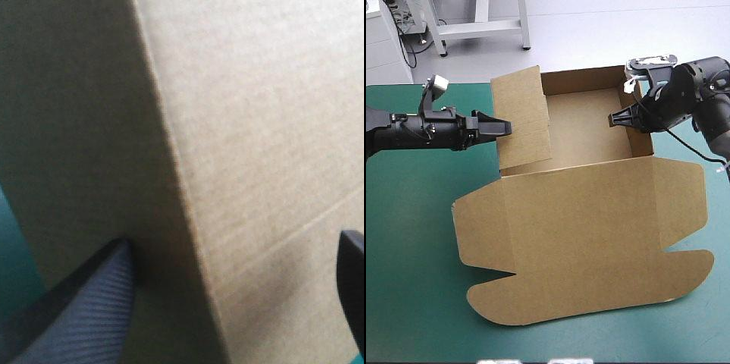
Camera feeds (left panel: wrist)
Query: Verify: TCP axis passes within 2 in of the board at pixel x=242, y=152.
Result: yes
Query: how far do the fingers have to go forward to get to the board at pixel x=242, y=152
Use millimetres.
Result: approx. 8 mm
